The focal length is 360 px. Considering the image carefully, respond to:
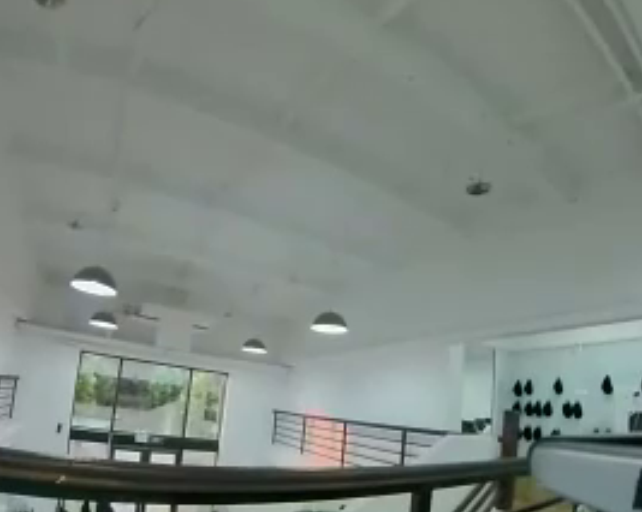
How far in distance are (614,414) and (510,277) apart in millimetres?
2392

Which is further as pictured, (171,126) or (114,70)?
(171,126)

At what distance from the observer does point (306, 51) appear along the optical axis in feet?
8.71

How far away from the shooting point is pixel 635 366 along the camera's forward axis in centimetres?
374.1

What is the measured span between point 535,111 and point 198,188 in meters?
3.56

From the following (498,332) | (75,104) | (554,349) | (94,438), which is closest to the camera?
(75,104)

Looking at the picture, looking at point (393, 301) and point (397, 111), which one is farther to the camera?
point (393, 301)

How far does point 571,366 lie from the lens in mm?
4482

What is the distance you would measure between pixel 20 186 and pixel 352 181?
4230 millimetres

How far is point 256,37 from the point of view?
2553mm

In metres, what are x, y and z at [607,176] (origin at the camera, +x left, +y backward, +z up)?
(-2.831, -3.178, 0.909)

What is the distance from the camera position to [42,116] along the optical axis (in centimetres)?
311.7

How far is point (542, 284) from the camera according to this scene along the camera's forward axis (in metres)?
3.66

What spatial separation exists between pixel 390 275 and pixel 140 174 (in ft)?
12.40

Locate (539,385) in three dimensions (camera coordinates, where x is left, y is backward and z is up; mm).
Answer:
(-3310, -4726, -1811)

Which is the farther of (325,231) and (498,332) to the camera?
(325,231)

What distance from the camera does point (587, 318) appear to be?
3120 mm

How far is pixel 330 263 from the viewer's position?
5612 millimetres

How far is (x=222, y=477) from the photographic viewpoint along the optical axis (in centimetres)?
63.6

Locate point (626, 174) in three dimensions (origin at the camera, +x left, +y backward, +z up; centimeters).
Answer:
(-297.9, -305.8, 93.7)

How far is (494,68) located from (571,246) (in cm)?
209.9

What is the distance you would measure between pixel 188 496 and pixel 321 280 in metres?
5.61

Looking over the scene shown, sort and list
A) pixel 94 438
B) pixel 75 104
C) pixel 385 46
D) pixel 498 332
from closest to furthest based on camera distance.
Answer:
1. pixel 385 46
2. pixel 75 104
3. pixel 498 332
4. pixel 94 438
